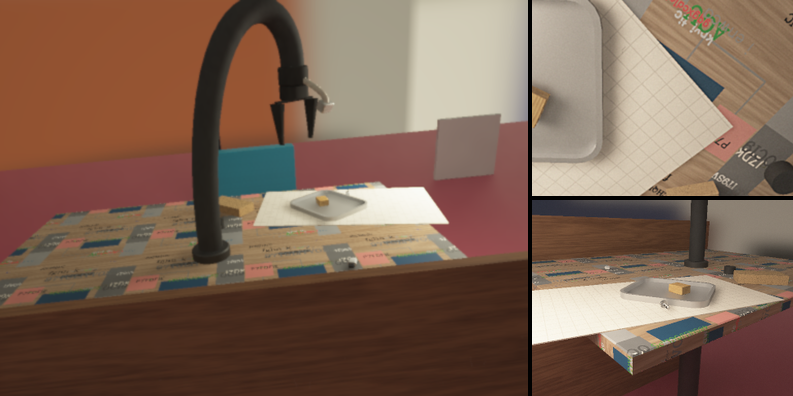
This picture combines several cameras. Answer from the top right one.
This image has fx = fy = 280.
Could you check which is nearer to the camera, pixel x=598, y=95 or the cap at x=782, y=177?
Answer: pixel x=598, y=95
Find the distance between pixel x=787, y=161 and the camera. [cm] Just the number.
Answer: 37.5
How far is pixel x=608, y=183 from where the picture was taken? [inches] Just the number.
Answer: 13.9
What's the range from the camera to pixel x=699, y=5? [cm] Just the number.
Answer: 29.4
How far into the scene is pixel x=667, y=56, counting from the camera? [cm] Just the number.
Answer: 30.5
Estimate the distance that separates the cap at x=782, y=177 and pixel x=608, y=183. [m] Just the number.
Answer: 0.218
